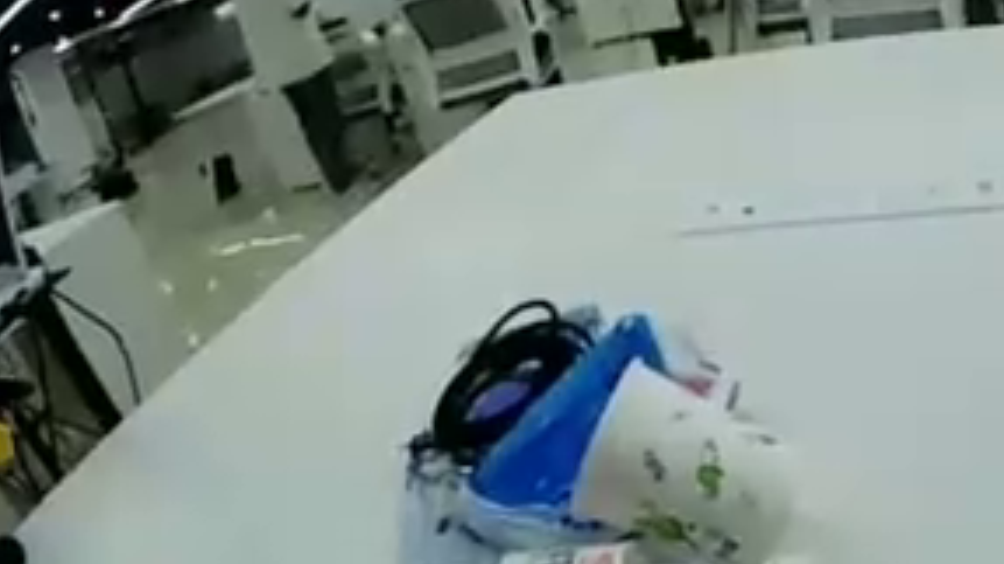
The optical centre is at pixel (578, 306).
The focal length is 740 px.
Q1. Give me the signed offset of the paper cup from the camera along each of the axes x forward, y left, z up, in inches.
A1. (10.6, -1.4, -2.7)

